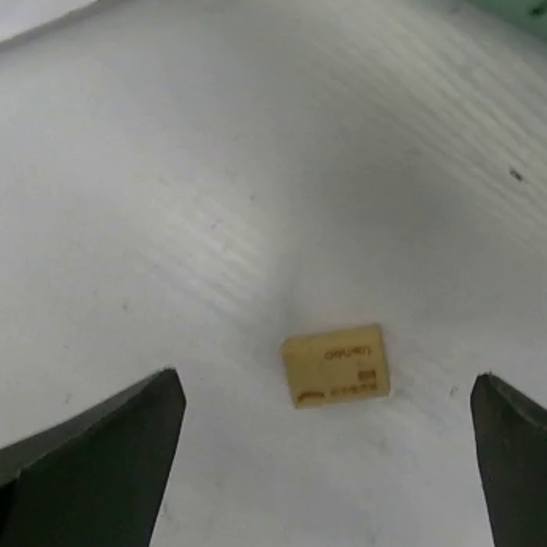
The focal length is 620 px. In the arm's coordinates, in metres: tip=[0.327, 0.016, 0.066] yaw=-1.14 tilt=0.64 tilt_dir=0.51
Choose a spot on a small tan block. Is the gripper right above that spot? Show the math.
Small tan block: at (337, 367)
Going straight down, the gripper lands at: (341, 331)
Gap right in the picture ≈ -0.001 m
Gap up in the picture ≈ -0.012 m
Picture right, in the arm's axes = (cos(yaw), sin(yaw)) = (cos(-1.14), sin(-1.14)) = (0.418, -0.909)
Picture up, in the arm's axes = (-sin(yaw), cos(yaw)) = (0.909, 0.418)
Move = gap right × picture right + gap up × picture up = -0.001 × (0.418, -0.909) + (-0.012) × (0.909, 0.418) = (-0.011, -0.004) m
New position = tip + move = (0.327, 0.016) + (-0.011, -0.004) = (0.316, 0.012) m
Length of the move = √((-0.011)² + (-0.004)²) = 0.012 m
Lined up (within 0.02 m)? 0.012 < 0.02, so yes
